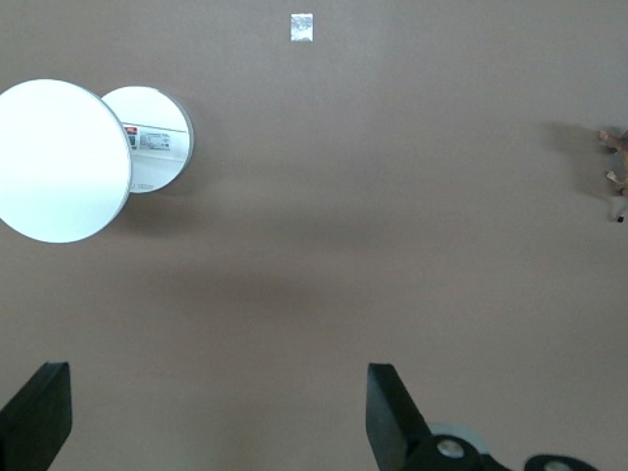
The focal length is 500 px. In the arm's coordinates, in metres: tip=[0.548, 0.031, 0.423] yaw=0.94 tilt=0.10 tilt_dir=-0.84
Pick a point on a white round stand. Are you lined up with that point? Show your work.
White round stand: at (157, 123)
Spot straight below the gripper: (250, 171)
Error right in the image ~ -0.100 m
Error up in the image ~ 0.059 m
Image right, in the arm's axes = (cos(yaw), sin(yaw)) = (cos(0.94), sin(0.94)) = (0.590, 0.808)
Image up, in the arm's axes = (-sin(yaw), cos(yaw)) = (-0.808, 0.590)
Move = error right * image right + error up * image up = -0.100 * (0.590, 0.808) + 0.059 * (-0.808, 0.590) = (-0.107, -0.046) m
Target = tip + move = (0.548, 0.031) + (-0.107, -0.046) = (0.441, -0.015) m
Length of the move = sqrt((-0.107)**2 + (-0.046)**2) = 0.116 m
Lined up (within 0.02 m)? 0.116 >= 0.02, so no
